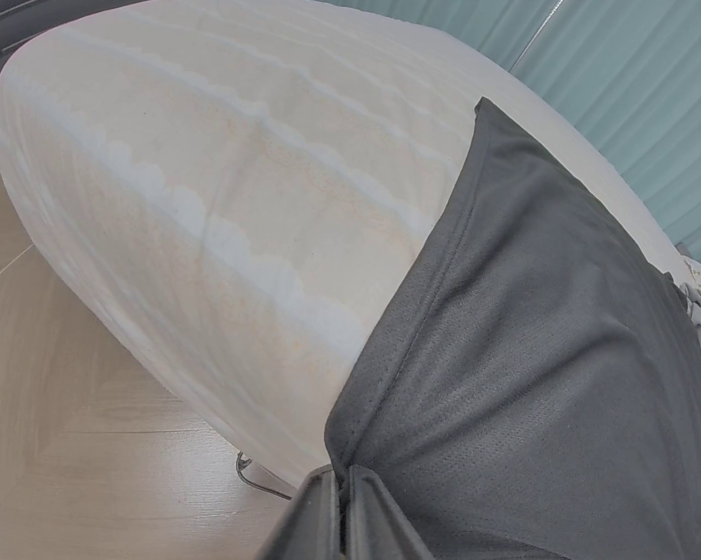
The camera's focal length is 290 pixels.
In camera coordinates, the spot at pixel 124,324 has a depth of 0.205 m.
Along the viewing axis, the spot at pixel 549,94 lies beyond the spot at pixel 401,259 by 1.072 m.
From the viewpoint of this photo, the spot at pixel 500,195 is 0.193 m away.
The segment joining the spot at pixel 401,259 and the spot at pixel 500,195 has a length of 0.116 m.
The camera sees the spot at pixel 338,69 at a depth of 0.240 m.
The actual distance between the spot at pixel 324,87 and the spot at pixel 549,94 is close to 1.664 m.
In camera coordinates, the spot at pixel 358,121 has a depth of 0.192 m.
The actual distance between the spot at pixel 358,121 and the spot at pixel 124,324 is close to 0.244 m.
